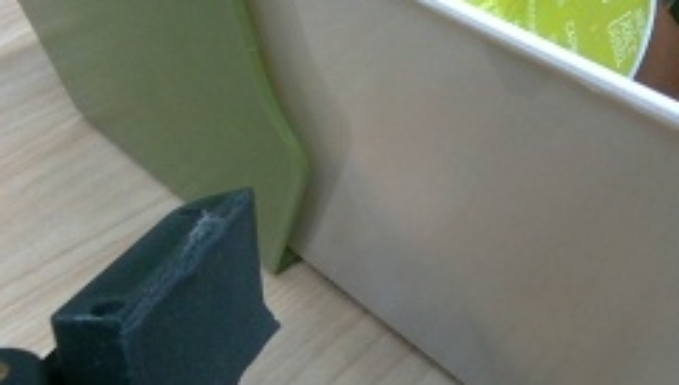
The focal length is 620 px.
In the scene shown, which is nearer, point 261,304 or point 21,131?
point 261,304

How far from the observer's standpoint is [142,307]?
2.78 inches

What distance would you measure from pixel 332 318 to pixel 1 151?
14.9cm

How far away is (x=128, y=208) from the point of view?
0.733 feet

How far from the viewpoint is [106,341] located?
0.222 ft

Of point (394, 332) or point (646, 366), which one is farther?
point (394, 332)

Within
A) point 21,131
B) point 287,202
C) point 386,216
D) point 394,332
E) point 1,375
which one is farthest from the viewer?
point 21,131

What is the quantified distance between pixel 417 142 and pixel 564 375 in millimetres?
53

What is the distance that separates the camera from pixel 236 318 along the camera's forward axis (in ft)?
0.301

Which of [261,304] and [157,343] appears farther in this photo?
[261,304]

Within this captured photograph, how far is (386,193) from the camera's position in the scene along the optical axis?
117 mm

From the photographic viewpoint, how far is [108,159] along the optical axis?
0.794ft

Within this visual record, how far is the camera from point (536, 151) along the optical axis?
78 millimetres

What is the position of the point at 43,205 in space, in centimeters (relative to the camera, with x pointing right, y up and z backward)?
(-10.0, -0.5, -22.9)

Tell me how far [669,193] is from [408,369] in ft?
0.380

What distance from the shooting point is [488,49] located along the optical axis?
7.4 cm

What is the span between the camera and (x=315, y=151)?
0.141m

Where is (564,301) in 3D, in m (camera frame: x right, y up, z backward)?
(0.035, -0.017, -0.092)

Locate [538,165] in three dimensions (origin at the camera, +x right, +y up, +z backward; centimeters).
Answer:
(2.7, 0.4, -7.9)

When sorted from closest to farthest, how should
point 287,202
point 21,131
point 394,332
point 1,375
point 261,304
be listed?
point 1,375
point 261,304
point 287,202
point 394,332
point 21,131

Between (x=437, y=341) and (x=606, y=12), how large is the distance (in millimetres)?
89

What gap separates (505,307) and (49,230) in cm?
16.8

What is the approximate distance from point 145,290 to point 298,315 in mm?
116
